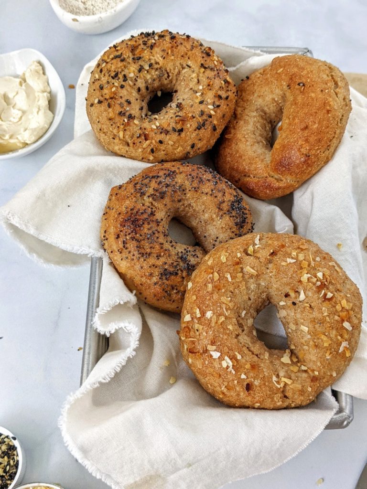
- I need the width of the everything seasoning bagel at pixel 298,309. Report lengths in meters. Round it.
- 0.10 m
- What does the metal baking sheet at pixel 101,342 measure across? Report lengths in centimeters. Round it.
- 24 cm
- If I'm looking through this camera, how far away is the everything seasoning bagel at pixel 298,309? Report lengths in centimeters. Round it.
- 38 cm
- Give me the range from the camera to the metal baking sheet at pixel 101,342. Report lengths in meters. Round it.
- 0.41 m
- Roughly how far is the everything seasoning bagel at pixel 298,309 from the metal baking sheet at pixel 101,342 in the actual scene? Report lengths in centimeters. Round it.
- 12 cm
